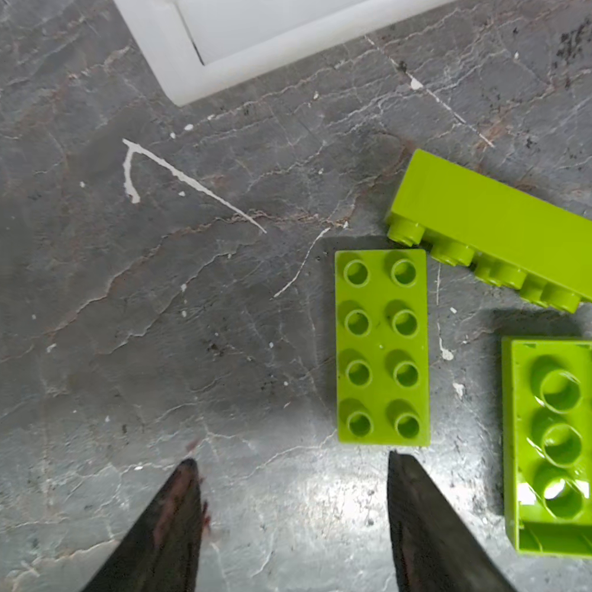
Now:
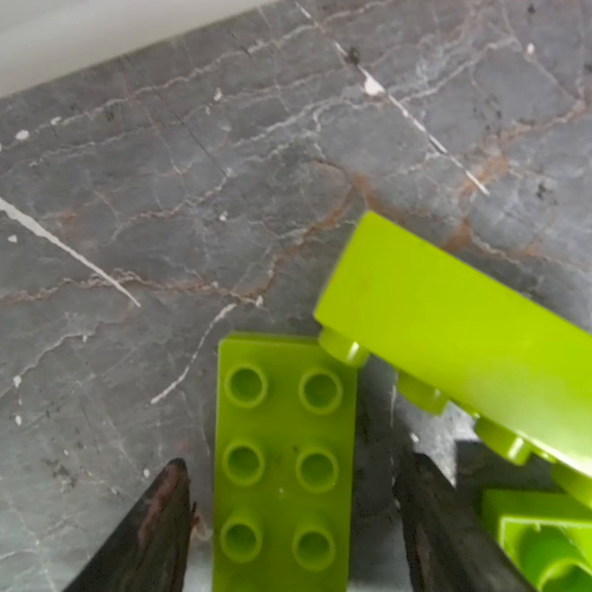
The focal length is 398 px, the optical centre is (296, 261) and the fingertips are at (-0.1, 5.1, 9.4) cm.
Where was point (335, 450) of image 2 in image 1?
[417, 310]
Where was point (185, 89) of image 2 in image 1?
[295, 93]
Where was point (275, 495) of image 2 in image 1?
[379, 344]
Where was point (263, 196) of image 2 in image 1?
[346, 157]
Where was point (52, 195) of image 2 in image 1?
[208, 164]
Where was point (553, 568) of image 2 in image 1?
[549, 376]
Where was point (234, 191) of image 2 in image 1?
[327, 155]
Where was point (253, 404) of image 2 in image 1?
[362, 285]
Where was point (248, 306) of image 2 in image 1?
[338, 229]
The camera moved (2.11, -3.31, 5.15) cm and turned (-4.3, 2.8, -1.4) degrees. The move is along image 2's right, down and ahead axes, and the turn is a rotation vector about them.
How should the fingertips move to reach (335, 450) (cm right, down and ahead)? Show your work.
Same point in image 1: (417, 310)
Lens distortion: small
Without the rotation = (417, 310) rotated by (4.3, -2.8, 1.4) degrees = (394, 282)
Disparity in y = 282 - 450 = -168 px
Pixels from centre = 282 - 261 = 21 px
Depth = (focal length * move down - pixels from centre * move ahead) / disparity = (398 * (-3.31) - 21 * 5.15) / (-168) = (-1317.38 - 108.15) / (-168) = -1425.53 / (-168) = 8.5 cm
Right of the camera ~ 0.8 cm
Down from the camera ~ 3.8 cm
Offset = (right, down, depth) - fingertips = (0.8, 3.8, 8.5) - (-0.1, 5.1, 9.4) = (0.9, -1.3, -0.9) cm
Between the fingers? maybe
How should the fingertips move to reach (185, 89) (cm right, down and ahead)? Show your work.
Same point in image 1: (295, 93)
Lens distortion: small
Without the rotation = (295, 93) rotated by (4.3, -2.8, 1.4) degrees = (280, 56)
Disparity in x = 280 - 185 = 95 px
Pixels from centre = 280 - 296 = -16 px
Depth = (focal length * move right - pixels from centre * move ahead) / disparity = (398 * 2.11 - (-16) * 5.15) / 95 = (839.78 - (-82.4)) / 95 = 922.18 / 95 = 9.7 cm
Right of the camera ~ -2.7 cm
Down from the camera ~ -3.9 cm
Offset = (right, down, depth) - fingertips = (-2.7, -3.9, 9.7) - (-0.1, 5.1, 9.4) = (-2.6, -9.0, 0.3) cm
Between the fingers? no
